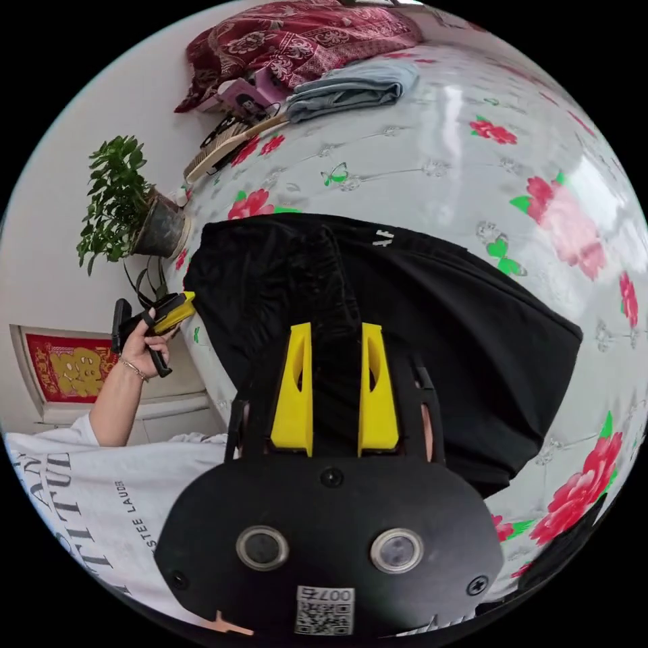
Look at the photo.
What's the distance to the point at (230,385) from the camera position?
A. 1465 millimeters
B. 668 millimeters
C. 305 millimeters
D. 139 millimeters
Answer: C
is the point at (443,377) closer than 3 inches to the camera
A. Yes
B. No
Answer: B
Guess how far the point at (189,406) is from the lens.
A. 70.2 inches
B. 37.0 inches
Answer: A
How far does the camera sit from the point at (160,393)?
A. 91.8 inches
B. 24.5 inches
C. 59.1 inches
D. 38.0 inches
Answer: C
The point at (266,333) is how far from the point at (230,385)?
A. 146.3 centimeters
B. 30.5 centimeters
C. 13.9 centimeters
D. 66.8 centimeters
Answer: C
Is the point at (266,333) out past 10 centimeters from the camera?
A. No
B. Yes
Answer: B
